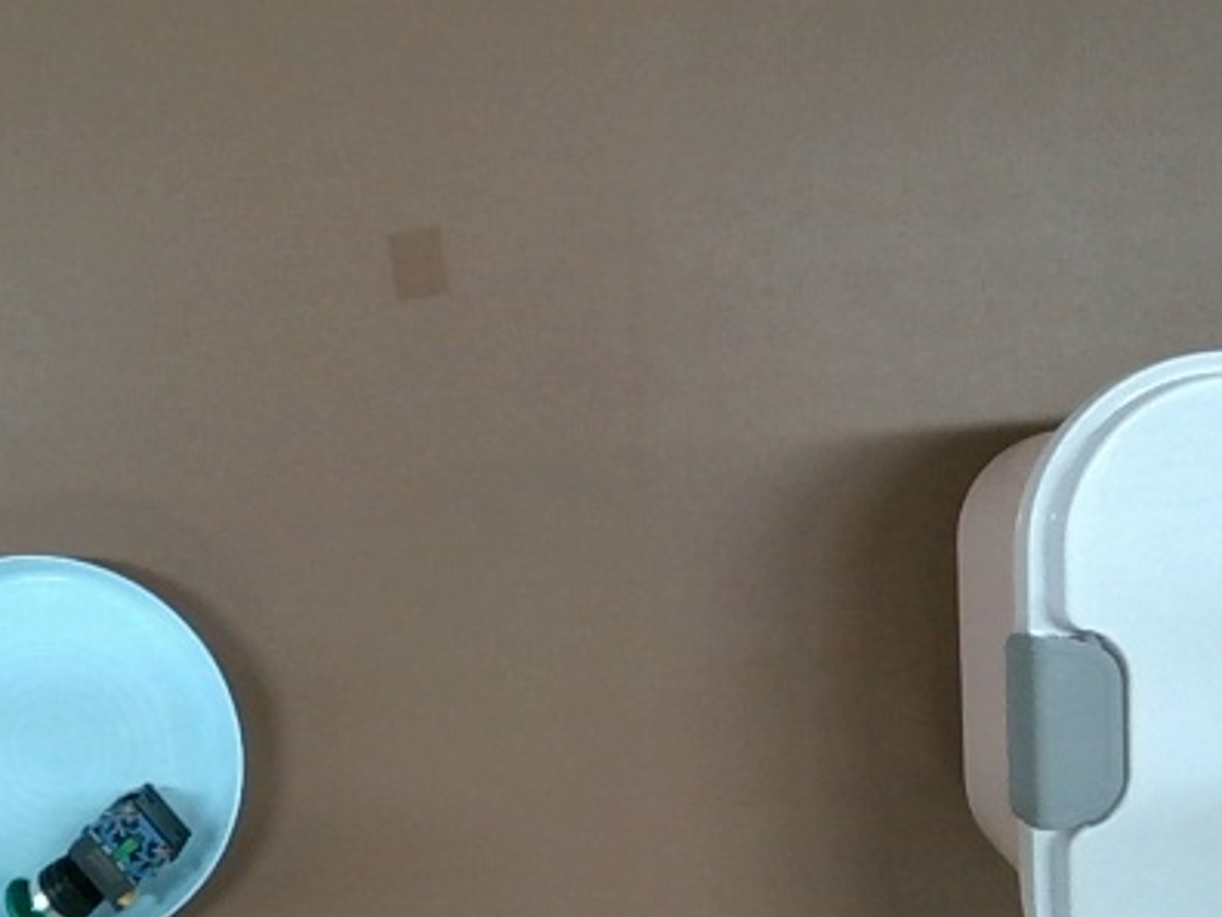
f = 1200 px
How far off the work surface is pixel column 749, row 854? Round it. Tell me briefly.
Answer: Its height is 0 cm.
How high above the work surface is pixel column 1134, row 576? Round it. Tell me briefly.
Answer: Its height is 15 cm.
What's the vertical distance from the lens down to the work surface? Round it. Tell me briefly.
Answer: The camera is at 54 cm.
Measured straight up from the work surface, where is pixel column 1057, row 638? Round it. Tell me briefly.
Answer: Its height is 15 cm.
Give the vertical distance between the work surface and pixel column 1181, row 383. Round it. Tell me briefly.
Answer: It's 15 cm up.
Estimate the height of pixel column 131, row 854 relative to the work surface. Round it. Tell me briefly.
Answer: It's 3 cm up.
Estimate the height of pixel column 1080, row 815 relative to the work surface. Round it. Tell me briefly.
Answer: Its height is 15 cm.
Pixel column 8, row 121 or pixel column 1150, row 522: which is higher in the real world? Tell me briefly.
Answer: Pixel column 1150, row 522 is higher.
